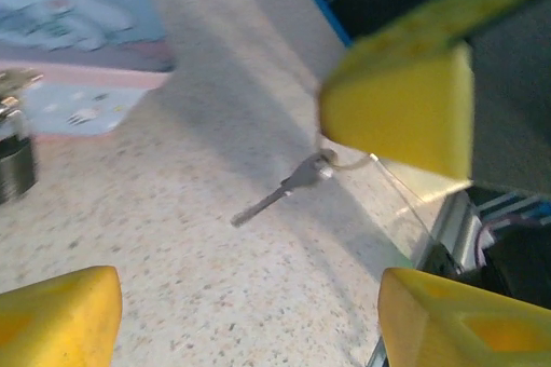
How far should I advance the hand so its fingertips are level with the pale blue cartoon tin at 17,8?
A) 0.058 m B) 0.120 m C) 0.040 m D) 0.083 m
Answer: B
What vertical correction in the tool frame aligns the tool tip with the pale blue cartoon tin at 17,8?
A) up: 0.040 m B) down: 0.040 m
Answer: A
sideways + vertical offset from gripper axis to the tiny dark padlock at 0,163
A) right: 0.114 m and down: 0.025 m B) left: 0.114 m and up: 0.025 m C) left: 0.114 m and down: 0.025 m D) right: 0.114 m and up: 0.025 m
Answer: C
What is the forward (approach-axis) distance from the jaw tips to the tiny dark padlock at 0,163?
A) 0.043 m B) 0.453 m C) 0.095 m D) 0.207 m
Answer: C
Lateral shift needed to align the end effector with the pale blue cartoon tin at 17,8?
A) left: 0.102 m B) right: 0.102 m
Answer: A
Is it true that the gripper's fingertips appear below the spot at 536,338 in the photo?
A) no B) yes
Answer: A
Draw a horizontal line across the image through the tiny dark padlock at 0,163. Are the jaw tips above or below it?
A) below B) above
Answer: A
